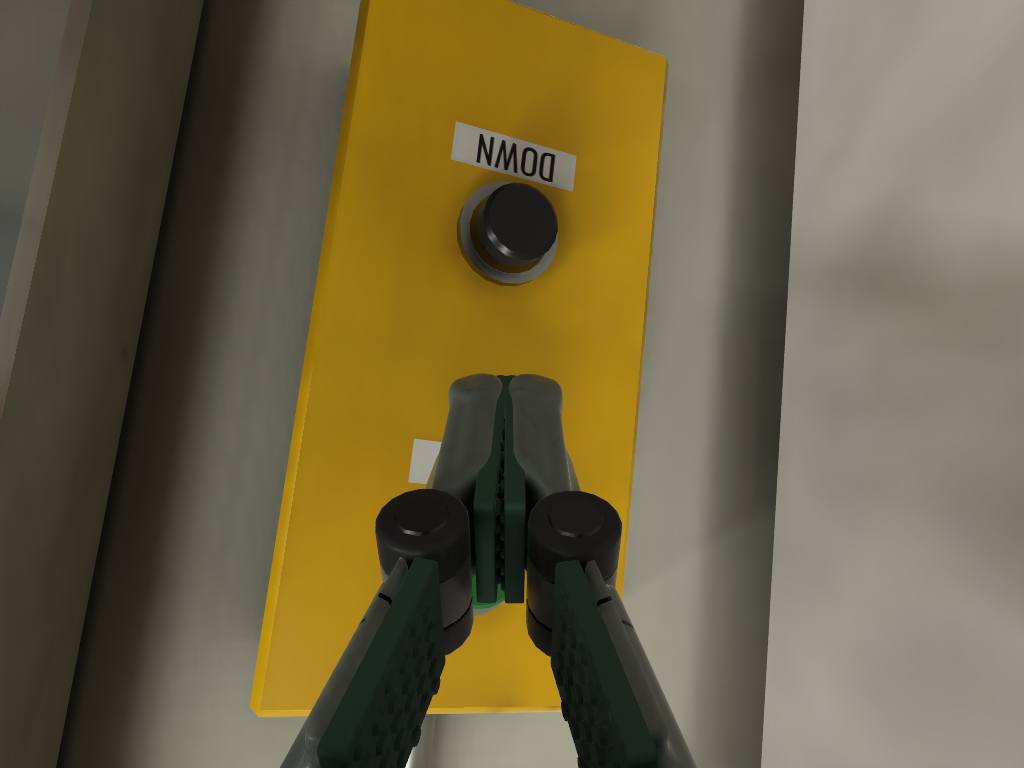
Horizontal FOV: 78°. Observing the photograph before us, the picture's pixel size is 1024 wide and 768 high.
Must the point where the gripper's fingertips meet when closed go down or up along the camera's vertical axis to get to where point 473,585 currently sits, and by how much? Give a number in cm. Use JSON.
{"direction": "down", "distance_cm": 4.5}

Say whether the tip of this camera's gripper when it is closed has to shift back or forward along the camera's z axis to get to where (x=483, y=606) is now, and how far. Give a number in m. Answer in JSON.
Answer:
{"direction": "forward", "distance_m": 0.054}

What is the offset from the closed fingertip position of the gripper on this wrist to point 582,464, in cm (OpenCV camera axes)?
(2.6, 1.3, 8.7)

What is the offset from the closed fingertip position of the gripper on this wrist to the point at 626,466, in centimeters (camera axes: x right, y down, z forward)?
(4.3, 1.5, 9.2)

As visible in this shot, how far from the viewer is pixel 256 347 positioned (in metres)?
0.26

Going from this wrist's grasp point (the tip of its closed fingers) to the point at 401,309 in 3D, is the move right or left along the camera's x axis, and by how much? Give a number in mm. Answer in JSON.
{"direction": "left", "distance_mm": 35}

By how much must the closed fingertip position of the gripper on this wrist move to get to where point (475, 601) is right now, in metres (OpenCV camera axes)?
(-0.009, 0.050, 0.053)

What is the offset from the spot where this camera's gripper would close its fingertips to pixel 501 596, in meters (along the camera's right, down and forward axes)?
(-0.002, 0.049, 0.056)

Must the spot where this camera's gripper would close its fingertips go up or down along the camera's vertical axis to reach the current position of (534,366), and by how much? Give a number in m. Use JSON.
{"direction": "up", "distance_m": 0.021}

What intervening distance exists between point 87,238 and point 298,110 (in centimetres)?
12.8

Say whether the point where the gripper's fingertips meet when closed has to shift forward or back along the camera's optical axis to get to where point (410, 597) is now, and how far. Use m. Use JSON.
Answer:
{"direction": "back", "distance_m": 0.048}

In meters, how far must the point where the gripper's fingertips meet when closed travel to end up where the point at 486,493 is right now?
0.03

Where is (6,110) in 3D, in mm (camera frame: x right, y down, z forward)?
(-113, -61, 140)

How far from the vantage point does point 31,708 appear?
18.5cm

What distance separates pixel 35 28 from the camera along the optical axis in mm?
144

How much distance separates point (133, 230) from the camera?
21.1 cm

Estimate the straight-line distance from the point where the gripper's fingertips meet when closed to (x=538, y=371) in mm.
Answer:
87

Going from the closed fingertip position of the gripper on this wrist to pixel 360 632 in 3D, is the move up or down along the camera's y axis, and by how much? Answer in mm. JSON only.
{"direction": "down", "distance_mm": 17}
